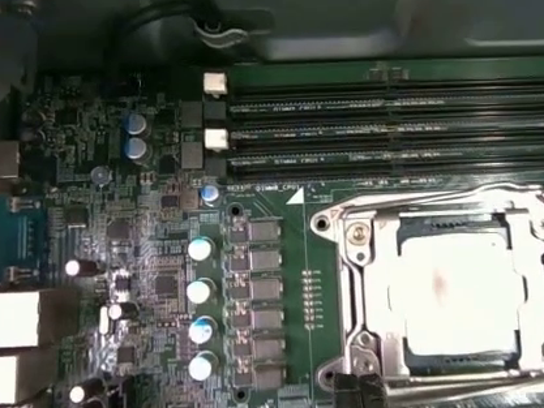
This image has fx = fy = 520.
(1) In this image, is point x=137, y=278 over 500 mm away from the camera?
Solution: No
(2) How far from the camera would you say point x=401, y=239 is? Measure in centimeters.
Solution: 18.4 cm
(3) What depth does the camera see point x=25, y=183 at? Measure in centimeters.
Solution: 18.6 cm
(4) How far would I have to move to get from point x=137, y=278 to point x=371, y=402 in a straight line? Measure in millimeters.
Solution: 99 mm
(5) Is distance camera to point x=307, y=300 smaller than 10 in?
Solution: Yes
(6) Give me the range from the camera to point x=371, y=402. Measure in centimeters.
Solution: 13.7 cm
